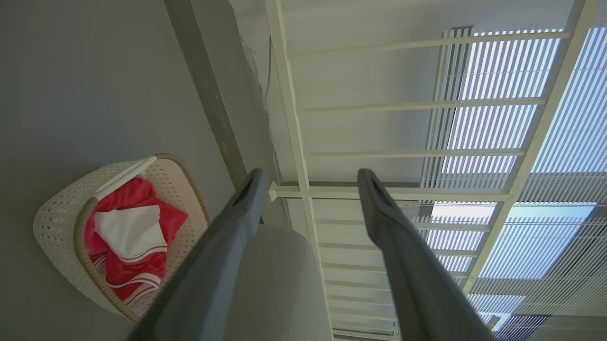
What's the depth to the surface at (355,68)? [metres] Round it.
Approximately 0.96 m.
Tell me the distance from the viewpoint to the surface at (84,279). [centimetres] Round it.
The surface at (84,279) sits about 32 cm away.
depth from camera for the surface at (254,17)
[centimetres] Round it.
Estimated at 82 cm.
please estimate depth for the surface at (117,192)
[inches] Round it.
Maybe 16 in.
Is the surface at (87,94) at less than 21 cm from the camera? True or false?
false
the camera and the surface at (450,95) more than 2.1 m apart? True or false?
false
